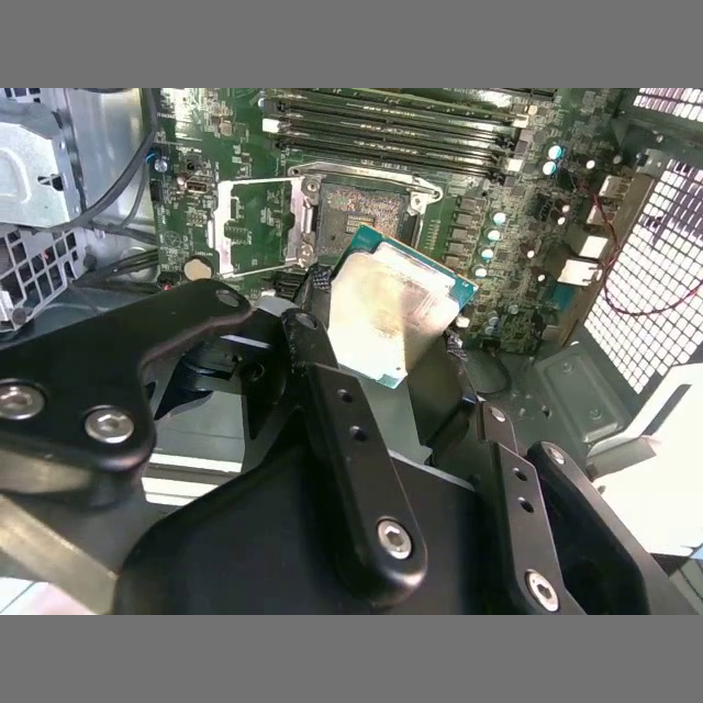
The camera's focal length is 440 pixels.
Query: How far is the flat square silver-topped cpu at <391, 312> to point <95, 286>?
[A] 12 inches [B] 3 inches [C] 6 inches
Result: A
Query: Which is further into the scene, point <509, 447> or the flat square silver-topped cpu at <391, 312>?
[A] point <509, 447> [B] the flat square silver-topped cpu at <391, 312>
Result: B
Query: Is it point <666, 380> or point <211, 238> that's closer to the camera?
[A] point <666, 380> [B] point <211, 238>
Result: A
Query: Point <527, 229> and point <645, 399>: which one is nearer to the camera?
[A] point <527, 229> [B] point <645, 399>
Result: B
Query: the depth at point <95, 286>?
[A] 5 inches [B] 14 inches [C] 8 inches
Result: B
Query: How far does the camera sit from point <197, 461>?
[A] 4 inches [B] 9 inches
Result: B
